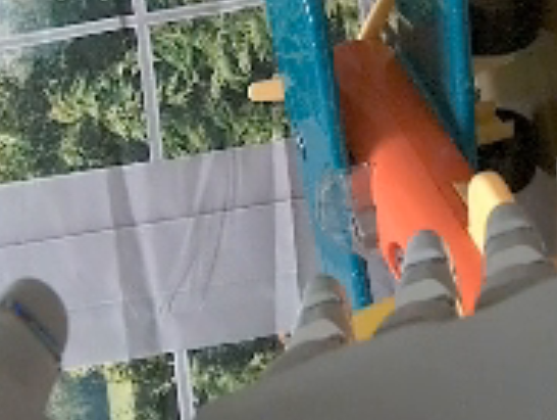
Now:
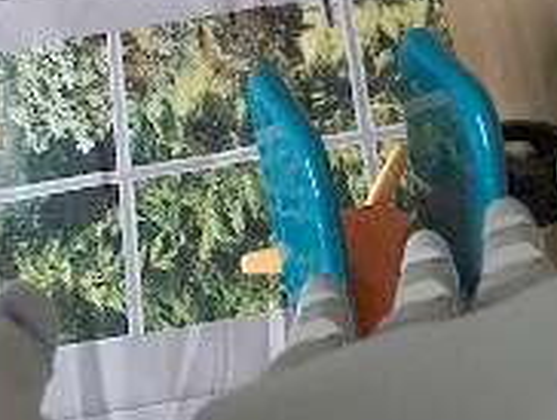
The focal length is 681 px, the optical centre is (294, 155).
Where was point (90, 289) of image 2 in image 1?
[114, 122]
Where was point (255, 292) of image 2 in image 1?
[260, 124]
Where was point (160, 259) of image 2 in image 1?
[176, 95]
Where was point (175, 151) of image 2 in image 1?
out of view
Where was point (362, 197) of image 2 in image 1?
[354, 34]
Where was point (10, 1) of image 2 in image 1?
out of view
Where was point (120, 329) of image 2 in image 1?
[143, 155]
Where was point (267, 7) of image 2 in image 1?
out of view
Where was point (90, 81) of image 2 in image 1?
out of view
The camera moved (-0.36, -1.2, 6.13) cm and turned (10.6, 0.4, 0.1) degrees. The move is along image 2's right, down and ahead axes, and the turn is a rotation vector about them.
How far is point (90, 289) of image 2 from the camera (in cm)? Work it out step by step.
Match in image 1: (114, 122)
Lens distortion: small, but non-square pixels can throw off triangulation
Estimated depth ≈ 52.8 cm
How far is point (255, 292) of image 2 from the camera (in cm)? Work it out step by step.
Match in image 1: (260, 124)
Lens distortion: small, but non-square pixels can throw off triangulation
Estimated depth ≈ 52.5 cm
